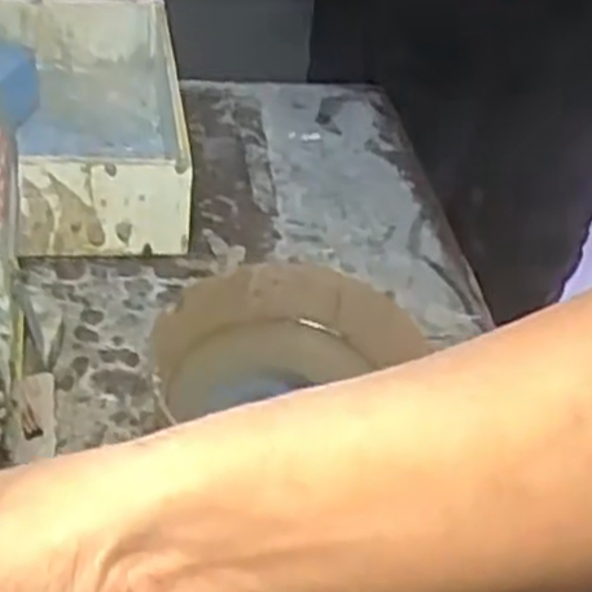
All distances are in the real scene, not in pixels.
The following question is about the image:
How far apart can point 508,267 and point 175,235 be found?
2.403 feet

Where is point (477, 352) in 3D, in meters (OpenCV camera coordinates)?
(0.055, 0.018, 0.300)

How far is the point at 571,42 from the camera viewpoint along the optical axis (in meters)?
0.901

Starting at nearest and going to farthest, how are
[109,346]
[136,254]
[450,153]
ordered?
[109,346] < [136,254] < [450,153]

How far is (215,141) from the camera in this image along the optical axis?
66.2 centimetres

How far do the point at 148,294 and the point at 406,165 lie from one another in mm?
226

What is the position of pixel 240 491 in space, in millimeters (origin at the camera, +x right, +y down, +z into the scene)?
(-16, 55, 267)

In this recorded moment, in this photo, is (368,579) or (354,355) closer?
(368,579)

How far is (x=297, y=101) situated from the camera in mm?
716

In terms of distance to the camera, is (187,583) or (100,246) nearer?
(187,583)

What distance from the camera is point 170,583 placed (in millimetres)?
264

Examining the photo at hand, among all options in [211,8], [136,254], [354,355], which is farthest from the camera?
[211,8]

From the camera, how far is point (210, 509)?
0.264 meters

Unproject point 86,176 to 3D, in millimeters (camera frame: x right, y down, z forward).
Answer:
(-115, -65, 525)

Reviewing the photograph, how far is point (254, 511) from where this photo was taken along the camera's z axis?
26.8cm

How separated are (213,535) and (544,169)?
0.889 metres

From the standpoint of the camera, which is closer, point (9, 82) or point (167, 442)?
point (167, 442)

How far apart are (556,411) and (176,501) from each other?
0.113m

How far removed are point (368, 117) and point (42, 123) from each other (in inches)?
9.21

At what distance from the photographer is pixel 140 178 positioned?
21.00 inches

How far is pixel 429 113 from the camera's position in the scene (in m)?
1.002

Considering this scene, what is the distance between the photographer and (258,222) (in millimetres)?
610

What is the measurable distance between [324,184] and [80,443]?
0.862 ft
